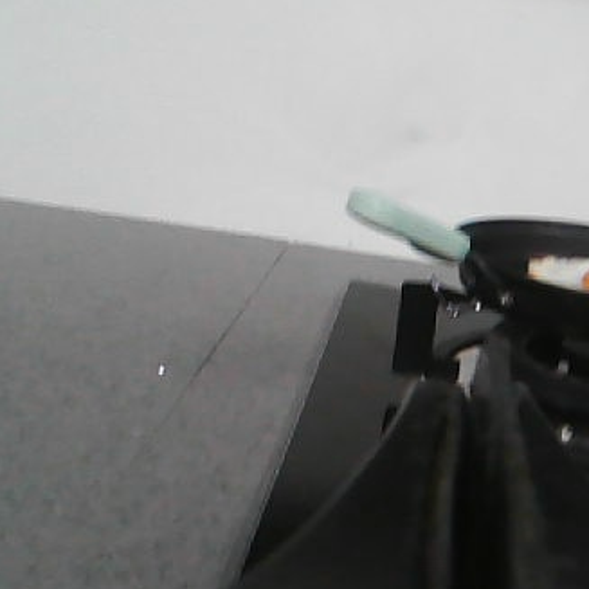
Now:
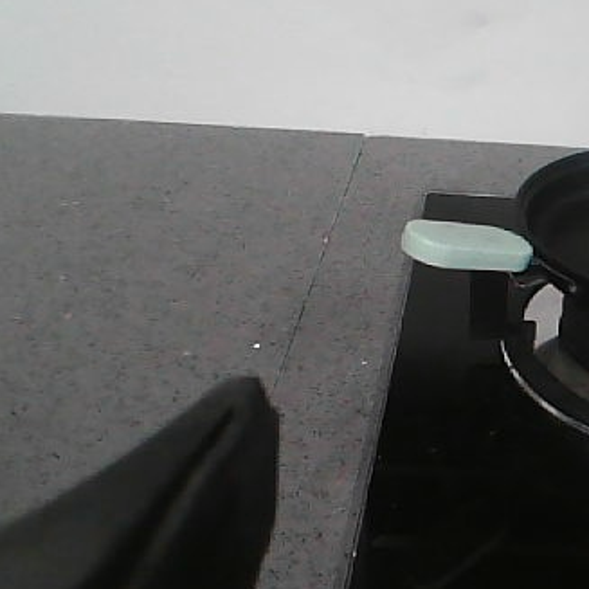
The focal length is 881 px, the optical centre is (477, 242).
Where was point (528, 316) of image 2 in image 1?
[451, 361]
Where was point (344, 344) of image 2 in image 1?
[257, 377]
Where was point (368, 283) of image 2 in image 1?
[285, 337]
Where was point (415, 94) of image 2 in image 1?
[345, 202]
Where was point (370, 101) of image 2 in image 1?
[300, 205]
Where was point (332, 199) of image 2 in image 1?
[253, 276]
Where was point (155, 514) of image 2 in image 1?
on the gripper
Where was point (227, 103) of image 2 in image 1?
[155, 194]
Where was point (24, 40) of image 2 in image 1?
out of view
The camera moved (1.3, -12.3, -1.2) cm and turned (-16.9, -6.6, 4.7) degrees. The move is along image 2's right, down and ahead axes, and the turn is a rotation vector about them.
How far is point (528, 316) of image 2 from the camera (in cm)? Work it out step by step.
Match in image 1: (451, 361)
Lens distortion: small
Corrected for the turn = (451, 361) rotated by (16.9, 6.6, -4.7) degrees = (553, 97)
Parallax in y = 97 - 316 = -219 px
Pixels from centre = 97 - 242 = -145 px
Depth = (focal length · move down - pixels from centre · move ahead) / parallax = (881 · (-12.3) - (-145) · (-1.2)) / (-219) = (-10836.3 - 174) / (-219) = -11010.3 / (-219) = 50.3 cm
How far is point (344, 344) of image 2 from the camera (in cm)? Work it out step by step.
Match in image 1: (257, 377)
Lens distortion: small
Corrected for the turn = (257, 377) rotated by (16.9, 6.6, -4.7) degrees = (364, 128)
Parallax in y = 128 - 344 = -216 px
Pixels from centre = 128 - 242 = -114 px
Depth = (focal length · move down - pixels from centre · move ahead) / parallax = (881 · (-12.3) - (-114) · (-1.2)) / (-216) = (-10836.3 - 136.8) / (-216) = -10973.1 / (-216) = 50.8 cm
